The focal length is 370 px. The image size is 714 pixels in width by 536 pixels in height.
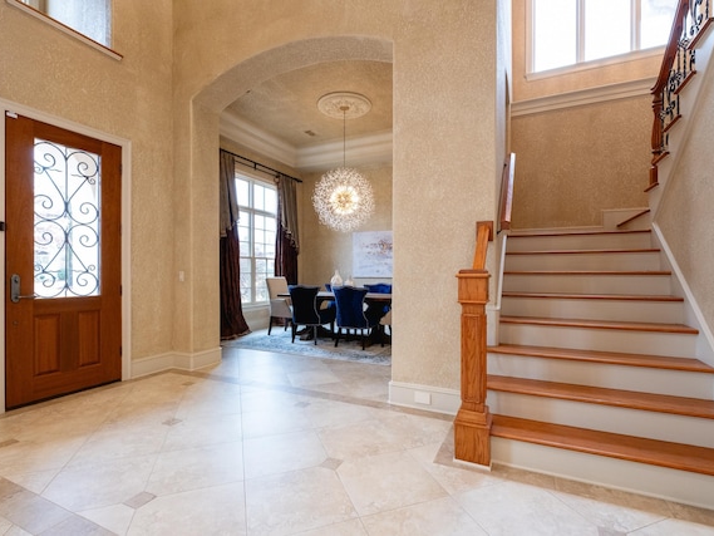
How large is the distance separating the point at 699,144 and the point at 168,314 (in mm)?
4924

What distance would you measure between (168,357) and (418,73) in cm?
383

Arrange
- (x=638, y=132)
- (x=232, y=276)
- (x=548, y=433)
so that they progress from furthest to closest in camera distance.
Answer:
1. (x=232, y=276)
2. (x=638, y=132)
3. (x=548, y=433)

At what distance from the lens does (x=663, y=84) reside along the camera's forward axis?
10.8ft

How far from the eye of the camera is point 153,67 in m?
4.08

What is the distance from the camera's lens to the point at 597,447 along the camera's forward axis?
6.17 feet

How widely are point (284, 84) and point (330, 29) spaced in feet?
6.75

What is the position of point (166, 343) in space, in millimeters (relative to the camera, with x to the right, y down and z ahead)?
(-2122, 839, 4182)

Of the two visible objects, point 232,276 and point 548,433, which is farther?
point 232,276

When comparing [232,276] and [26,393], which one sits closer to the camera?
[26,393]

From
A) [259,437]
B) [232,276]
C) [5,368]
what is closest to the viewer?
[259,437]

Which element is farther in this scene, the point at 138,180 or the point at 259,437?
the point at 138,180

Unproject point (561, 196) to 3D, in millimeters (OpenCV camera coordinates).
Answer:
(2794, -977, 5043)

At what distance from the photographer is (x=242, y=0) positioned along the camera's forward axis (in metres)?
3.84

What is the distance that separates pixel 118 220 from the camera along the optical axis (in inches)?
146

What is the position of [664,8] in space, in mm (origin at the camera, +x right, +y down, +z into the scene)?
(3899, -3293, 4663)

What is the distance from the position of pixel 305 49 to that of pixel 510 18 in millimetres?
2910

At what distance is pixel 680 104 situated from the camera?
279 centimetres

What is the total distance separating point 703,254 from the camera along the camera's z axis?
7.59 ft

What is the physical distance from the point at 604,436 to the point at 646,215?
102 inches

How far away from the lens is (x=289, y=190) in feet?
25.8

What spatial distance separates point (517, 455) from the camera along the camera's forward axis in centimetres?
204

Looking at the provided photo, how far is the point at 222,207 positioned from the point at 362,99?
9.26 ft
